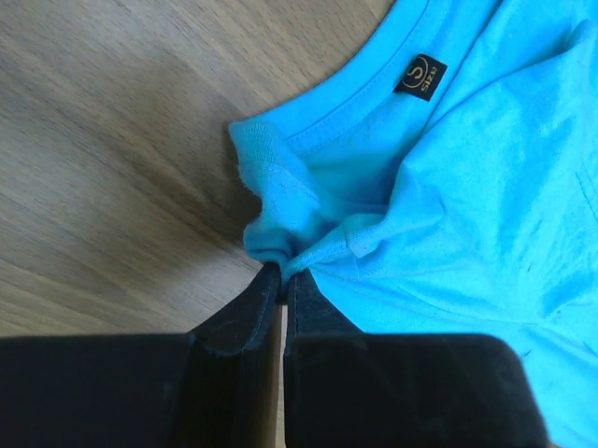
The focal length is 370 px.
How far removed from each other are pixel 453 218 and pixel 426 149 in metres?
0.040

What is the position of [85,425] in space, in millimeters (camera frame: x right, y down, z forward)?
(-17, 16, 29)

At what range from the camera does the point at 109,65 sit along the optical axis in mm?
120

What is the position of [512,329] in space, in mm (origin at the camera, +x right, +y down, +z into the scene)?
(138, 66, 238)

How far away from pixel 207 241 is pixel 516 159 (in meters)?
0.162

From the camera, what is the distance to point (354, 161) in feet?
0.525

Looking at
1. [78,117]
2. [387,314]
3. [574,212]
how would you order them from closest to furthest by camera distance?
[78,117] < [387,314] < [574,212]

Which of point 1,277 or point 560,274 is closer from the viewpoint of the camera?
point 1,277

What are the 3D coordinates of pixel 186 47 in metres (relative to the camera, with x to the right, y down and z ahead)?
(-0.040, -0.064, 0.126)

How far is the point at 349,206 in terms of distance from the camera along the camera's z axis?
0.164m

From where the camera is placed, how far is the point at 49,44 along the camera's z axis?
112 millimetres

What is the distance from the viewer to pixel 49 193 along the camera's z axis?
0.125 m

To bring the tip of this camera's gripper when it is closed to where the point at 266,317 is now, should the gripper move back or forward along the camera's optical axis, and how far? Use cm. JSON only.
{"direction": "back", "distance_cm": 6.1}

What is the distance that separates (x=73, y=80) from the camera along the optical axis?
0.117m

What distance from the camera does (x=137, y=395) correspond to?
3.0 cm

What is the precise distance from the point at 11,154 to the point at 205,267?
7.7cm

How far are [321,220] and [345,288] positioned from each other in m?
0.039

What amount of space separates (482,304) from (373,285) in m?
0.080

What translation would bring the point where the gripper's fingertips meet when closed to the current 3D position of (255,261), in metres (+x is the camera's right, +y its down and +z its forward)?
(-0.015, -0.002, 0.015)

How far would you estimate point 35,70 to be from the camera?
11.3 cm

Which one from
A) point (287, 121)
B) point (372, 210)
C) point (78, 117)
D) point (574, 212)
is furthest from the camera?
point (574, 212)

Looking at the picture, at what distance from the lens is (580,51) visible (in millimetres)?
177

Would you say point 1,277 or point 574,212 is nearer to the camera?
point 1,277

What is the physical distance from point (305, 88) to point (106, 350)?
134 mm

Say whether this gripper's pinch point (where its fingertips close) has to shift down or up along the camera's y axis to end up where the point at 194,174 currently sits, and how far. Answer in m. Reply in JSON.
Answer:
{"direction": "up", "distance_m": 0.038}

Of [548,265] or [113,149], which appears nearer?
[113,149]

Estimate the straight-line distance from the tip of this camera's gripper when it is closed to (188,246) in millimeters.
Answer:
42
